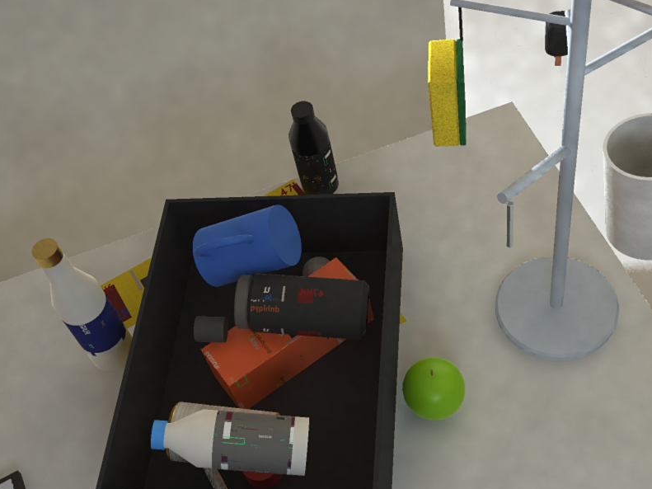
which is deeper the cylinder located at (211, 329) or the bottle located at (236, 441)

the cylinder

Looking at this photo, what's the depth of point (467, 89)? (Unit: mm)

about 2672 mm

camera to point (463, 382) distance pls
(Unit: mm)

about 1061 mm

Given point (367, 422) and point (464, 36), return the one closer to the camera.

point (367, 422)

